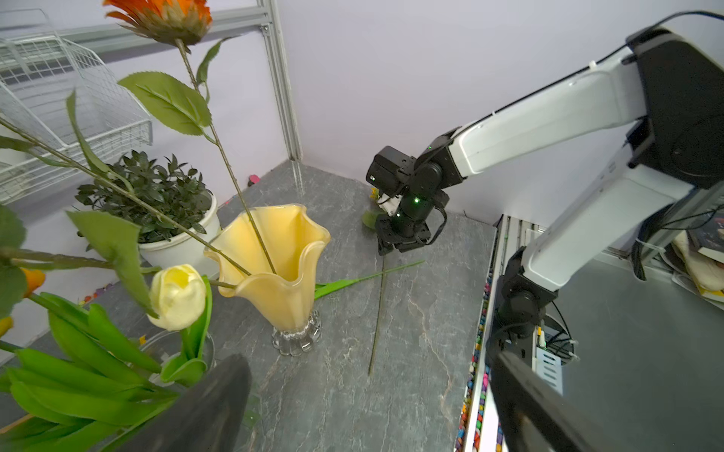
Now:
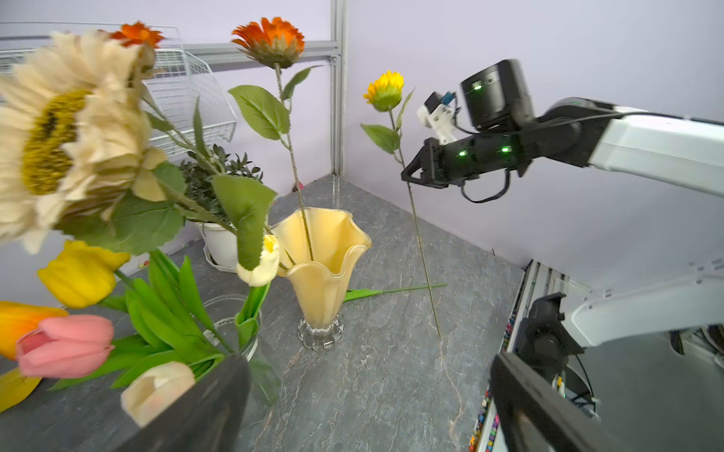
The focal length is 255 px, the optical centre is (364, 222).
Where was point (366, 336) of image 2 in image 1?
[346, 328]
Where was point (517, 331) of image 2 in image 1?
[495, 289]
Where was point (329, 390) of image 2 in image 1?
[313, 393]
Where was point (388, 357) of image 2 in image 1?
[371, 345]
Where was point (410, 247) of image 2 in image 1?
hidden
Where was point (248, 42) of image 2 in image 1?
[131, 15]
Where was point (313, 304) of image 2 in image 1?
[278, 313]
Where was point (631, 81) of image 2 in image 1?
[581, 13]
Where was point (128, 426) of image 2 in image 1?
out of view
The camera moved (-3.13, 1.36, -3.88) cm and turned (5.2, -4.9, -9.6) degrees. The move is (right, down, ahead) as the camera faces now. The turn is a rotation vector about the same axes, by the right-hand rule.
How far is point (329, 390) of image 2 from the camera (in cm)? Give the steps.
In image 1: (313, 393)
Lens distortion: small, but non-square pixels can throw off triangulation
Depth by eye ≈ 42.3 cm
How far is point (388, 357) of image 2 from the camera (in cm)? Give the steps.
In image 1: (371, 345)
Lens distortion: small, but non-square pixels can throw off triangulation
Depth by eye ≈ 47.1 cm
